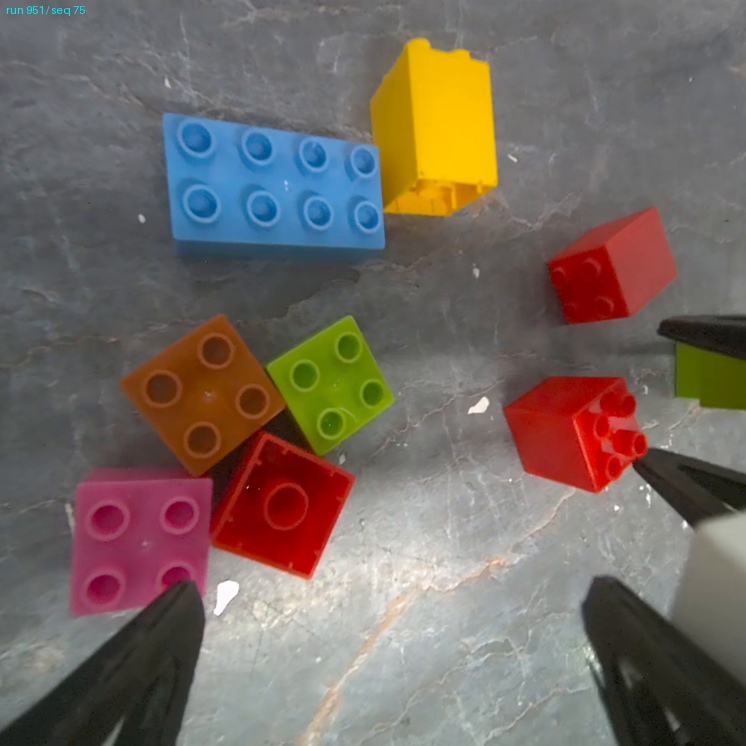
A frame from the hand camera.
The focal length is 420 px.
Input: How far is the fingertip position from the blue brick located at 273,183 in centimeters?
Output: 11.3cm
